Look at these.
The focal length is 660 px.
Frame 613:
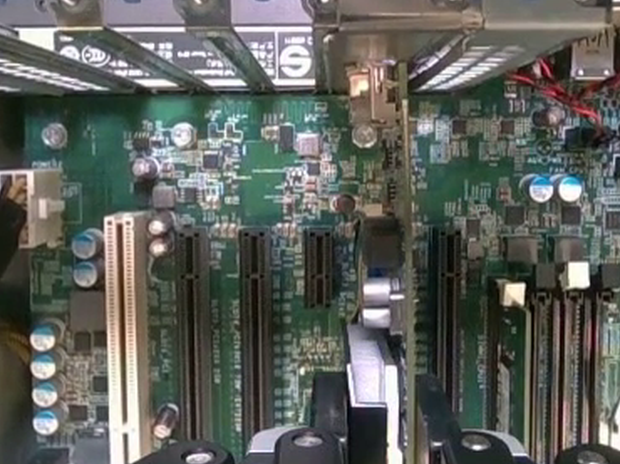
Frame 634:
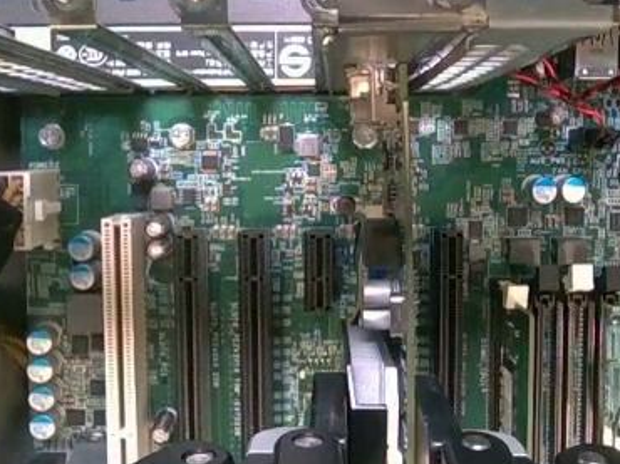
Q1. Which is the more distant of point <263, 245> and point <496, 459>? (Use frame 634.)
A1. Point <263, 245>

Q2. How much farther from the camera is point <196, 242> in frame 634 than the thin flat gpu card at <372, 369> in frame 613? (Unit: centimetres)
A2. 7.2 centimetres

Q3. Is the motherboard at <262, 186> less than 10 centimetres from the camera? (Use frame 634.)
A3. No

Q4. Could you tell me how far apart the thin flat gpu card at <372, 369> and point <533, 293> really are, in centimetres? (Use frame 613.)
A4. 9.1 centimetres

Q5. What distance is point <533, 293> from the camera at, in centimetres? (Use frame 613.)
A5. 20.9 centimetres

